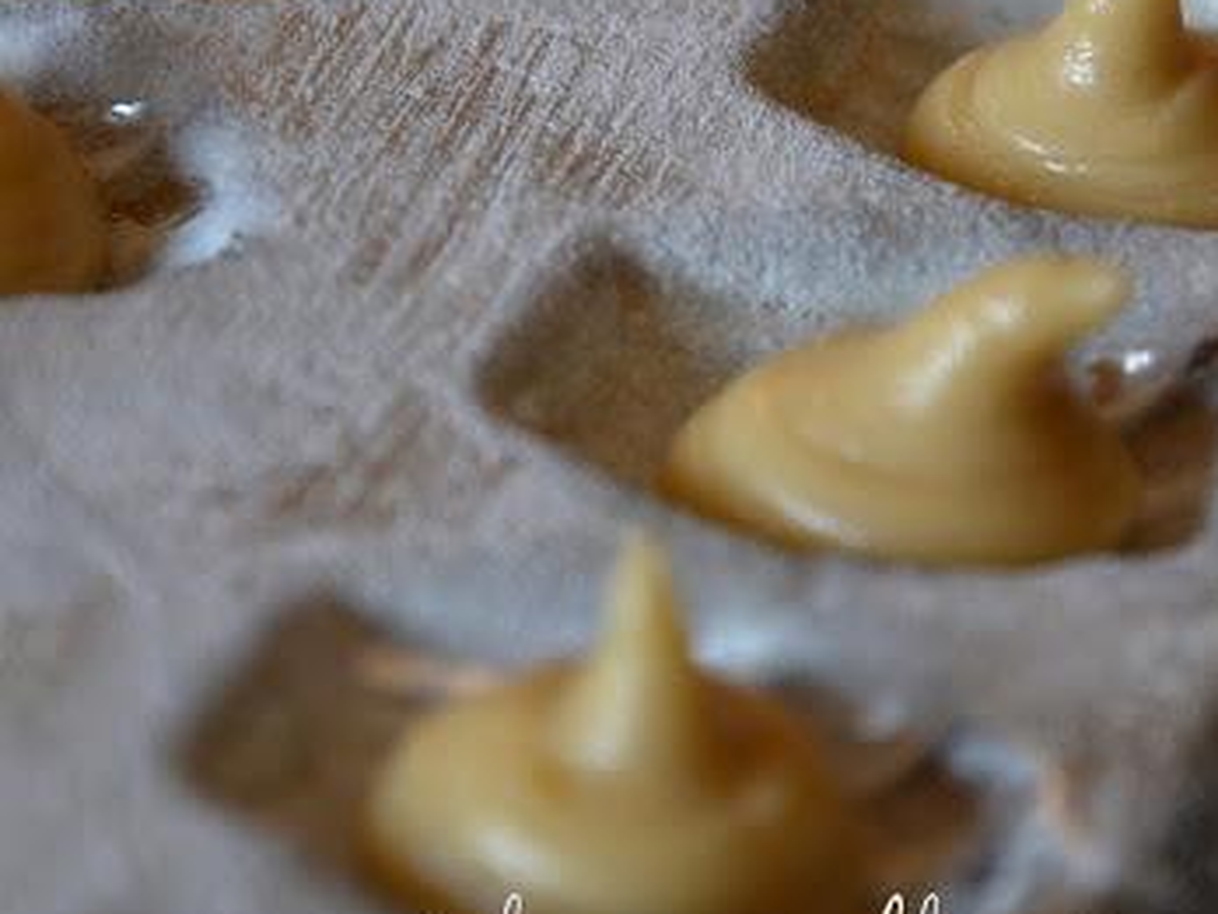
**Question:** What distance is the swirl of pastry cream at (621, 796) from the camera at? Measure in inches. Leave out the unit.
**Answer:** 9.4

**Question:** Can you tell how far the beige cream peak at (1139, 110) is from the camera? Measure in inches. Leave out the unit.
**Answer:** 10.9

